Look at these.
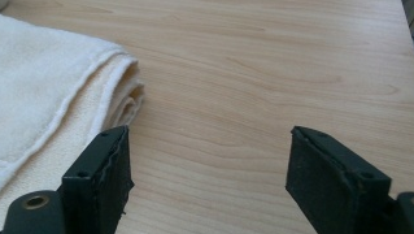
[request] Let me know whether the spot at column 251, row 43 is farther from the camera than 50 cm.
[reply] no
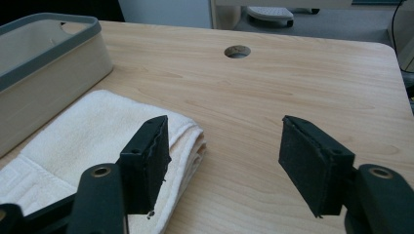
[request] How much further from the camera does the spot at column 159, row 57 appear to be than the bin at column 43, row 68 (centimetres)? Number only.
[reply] 13
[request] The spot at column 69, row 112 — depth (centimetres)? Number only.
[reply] 23
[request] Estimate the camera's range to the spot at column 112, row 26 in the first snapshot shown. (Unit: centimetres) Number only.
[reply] 30
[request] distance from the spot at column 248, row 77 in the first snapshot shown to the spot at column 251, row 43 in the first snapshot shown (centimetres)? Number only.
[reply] 5
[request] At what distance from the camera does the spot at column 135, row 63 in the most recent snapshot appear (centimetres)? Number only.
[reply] 41
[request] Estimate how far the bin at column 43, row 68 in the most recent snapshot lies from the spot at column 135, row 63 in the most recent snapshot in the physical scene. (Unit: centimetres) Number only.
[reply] 15
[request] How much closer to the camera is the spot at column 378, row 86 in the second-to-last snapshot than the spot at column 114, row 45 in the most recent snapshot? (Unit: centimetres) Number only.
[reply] 24
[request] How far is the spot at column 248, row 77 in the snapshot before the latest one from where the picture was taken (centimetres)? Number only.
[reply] 25
